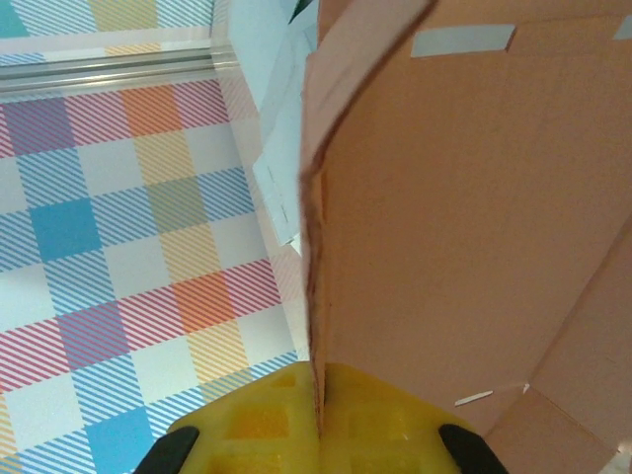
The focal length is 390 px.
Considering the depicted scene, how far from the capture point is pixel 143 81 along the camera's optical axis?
0.679 metres

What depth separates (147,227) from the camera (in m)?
0.653

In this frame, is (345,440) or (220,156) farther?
(220,156)

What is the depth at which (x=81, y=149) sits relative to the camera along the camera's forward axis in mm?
638

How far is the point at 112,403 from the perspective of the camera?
60.0 cm

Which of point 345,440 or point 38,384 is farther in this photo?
point 38,384

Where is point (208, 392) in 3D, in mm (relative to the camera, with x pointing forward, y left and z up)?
(645, 171, -257)

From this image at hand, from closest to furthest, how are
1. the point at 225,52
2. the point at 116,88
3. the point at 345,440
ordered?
the point at 345,440 → the point at 225,52 → the point at 116,88

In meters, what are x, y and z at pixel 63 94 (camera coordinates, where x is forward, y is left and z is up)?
(0.640, 0.413, 0.240)

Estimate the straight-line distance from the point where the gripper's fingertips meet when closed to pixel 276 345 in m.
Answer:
0.618

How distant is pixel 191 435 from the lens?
6.1 centimetres

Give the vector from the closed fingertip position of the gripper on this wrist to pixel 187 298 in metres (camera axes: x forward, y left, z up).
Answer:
(0.563, 0.212, -0.067)

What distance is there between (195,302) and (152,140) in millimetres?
291

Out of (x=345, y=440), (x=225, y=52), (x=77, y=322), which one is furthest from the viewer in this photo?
(x=77, y=322)

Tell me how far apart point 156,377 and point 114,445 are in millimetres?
113

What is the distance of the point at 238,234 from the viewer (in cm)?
69.5

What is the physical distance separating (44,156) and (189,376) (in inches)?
16.83

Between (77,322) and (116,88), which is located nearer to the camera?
(77,322)

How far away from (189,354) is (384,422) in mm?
638

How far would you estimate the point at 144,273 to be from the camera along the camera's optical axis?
64.2 cm

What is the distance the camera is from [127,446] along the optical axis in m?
0.598

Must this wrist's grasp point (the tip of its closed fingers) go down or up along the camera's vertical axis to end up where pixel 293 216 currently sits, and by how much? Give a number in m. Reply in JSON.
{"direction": "up", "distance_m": 0.056}

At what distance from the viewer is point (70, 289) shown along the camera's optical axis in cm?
60.6

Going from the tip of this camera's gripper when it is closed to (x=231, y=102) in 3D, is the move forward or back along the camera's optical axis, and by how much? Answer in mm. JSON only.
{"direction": "forward", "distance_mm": 517}

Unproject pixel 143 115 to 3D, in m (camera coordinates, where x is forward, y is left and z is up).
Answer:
(0.675, 0.294, 0.216)

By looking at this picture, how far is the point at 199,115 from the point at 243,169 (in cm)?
15.1

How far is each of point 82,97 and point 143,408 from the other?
1.718 feet
